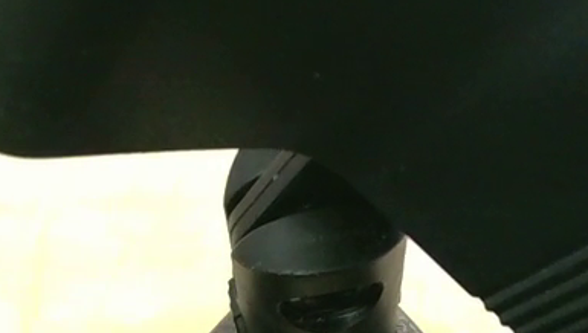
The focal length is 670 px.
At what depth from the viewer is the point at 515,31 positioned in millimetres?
60

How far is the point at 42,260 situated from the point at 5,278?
0.018 metres

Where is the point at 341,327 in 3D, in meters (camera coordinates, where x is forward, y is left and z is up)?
(0.097, -0.007, -0.024)

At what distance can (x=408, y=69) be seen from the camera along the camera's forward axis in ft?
0.207

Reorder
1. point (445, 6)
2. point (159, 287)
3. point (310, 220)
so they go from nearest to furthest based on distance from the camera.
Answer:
point (445, 6)
point (310, 220)
point (159, 287)

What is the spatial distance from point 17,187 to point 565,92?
0.314 meters

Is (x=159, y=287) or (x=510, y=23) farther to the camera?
(x=159, y=287)

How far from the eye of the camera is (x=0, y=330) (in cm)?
30.2

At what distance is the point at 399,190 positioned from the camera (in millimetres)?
72

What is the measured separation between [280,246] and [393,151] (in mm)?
28

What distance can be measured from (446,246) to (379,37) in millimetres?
28

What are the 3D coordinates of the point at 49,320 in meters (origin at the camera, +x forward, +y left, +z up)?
(0.303, 0.111, -0.070)

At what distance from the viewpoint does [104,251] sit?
315mm

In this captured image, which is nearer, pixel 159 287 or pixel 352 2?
pixel 352 2

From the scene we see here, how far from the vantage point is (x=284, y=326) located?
0.315ft

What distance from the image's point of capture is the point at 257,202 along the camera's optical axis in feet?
0.310

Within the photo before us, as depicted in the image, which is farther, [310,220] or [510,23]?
[310,220]

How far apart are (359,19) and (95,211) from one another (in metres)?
0.285

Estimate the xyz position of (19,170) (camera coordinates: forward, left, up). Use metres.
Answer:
(0.336, 0.136, -0.002)

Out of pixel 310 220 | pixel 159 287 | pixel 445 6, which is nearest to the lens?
pixel 445 6

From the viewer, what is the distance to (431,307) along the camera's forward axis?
11.60 inches

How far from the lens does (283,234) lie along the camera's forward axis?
92mm
